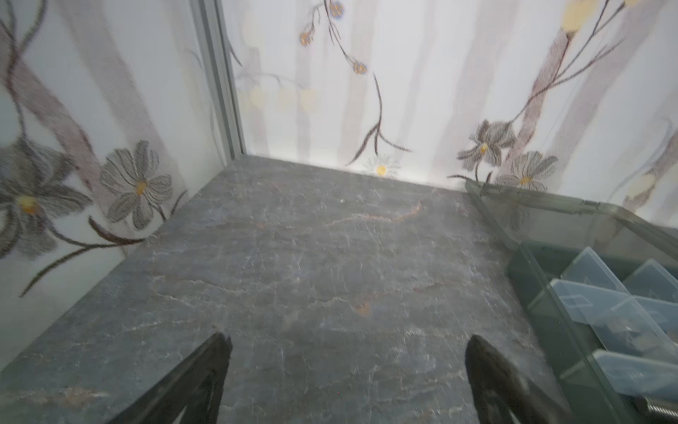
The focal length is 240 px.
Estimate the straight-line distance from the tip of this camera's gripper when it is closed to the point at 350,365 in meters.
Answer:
0.13

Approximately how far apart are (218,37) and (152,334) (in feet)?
1.35

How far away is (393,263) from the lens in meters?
0.29

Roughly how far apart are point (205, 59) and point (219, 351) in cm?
45.6

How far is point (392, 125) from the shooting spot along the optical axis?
1.455ft

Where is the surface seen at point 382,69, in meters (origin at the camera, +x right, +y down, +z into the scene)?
(0.065, -0.221, 0.399)

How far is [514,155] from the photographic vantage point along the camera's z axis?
0.45 metres

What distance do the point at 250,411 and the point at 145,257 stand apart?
0.655 ft

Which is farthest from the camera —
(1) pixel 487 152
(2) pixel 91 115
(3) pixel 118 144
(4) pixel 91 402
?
(1) pixel 487 152

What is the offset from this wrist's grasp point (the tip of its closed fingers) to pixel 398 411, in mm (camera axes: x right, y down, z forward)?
(41, 96, 87)

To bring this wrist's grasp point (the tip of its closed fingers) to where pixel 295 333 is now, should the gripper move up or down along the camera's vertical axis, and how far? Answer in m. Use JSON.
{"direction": "down", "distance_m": 0.056}

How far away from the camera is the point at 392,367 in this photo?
204mm

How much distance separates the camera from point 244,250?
0.28 metres

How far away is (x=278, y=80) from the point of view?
427 millimetres

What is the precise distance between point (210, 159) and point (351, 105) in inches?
10.84

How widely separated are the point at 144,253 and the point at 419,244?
33.3 centimetres

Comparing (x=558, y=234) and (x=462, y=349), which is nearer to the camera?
(x=462, y=349)

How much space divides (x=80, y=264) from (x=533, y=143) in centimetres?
68.0

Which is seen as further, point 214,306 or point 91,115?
point 91,115

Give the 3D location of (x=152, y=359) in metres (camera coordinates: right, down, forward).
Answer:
(-0.157, 0.115, 0.192)

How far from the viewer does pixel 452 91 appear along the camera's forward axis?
0.40 metres

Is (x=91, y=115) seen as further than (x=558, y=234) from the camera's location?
No

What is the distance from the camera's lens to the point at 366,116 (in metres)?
0.44

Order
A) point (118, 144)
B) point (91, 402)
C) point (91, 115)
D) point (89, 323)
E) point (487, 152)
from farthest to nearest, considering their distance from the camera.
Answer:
point (487, 152)
point (118, 144)
point (91, 115)
point (89, 323)
point (91, 402)

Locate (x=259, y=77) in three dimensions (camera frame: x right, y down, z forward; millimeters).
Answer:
(-154, -225, 428)

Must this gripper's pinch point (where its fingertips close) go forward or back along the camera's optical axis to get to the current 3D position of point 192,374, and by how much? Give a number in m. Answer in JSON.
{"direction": "back", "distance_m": 0.020}

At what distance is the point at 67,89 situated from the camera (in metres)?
0.23
